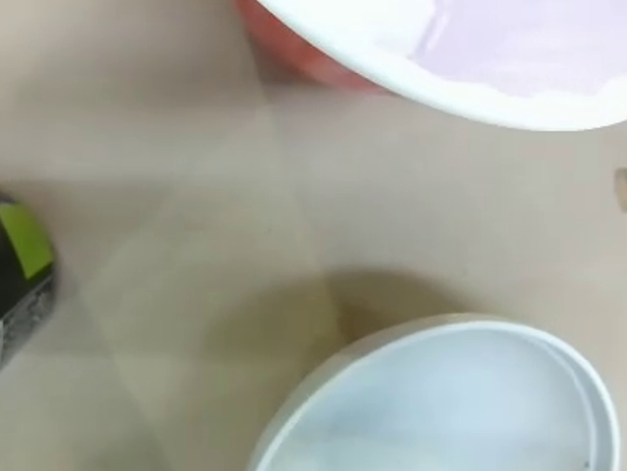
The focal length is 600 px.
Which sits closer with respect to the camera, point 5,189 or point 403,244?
point 5,189

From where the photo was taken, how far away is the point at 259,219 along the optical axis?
0.569 ft

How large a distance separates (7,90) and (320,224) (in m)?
0.10

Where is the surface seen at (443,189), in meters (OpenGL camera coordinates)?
(0.040, 0.014, -0.183)

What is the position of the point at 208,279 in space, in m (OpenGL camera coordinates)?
(-0.030, -0.013, -0.173)

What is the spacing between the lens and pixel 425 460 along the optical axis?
170 mm

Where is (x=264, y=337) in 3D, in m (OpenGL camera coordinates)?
(-0.014, -0.030, -0.178)

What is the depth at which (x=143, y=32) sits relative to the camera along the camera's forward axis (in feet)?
0.53

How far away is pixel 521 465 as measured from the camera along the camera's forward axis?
0.16 meters

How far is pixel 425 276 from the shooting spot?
0.18 m

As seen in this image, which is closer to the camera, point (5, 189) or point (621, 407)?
point (5, 189)

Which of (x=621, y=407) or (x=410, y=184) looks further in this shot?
(x=621, y=407)

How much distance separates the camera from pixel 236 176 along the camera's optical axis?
0.560ft

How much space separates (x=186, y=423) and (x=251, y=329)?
3.7 cm

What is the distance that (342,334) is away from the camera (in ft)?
0.60

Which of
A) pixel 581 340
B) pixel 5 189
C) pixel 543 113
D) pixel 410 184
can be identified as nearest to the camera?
pixel 543 113

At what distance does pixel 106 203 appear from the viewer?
0.539ft

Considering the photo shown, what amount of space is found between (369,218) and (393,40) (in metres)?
0.05

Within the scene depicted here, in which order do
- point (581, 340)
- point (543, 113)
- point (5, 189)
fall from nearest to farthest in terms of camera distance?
1. point (543, 113)
2. point (5, 189)
3. point (581, 340)

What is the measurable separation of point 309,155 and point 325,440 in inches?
3.22

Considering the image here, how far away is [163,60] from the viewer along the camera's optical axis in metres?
0.16

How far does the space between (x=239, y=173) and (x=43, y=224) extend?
5.9 cm

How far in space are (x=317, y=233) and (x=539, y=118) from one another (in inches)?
4.36
